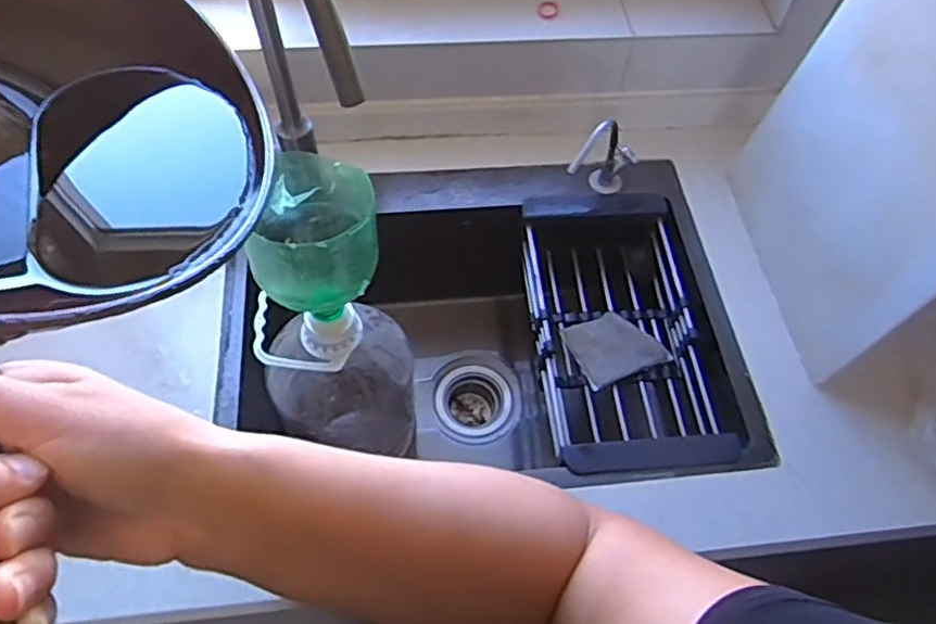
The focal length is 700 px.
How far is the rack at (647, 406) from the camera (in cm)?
86.1
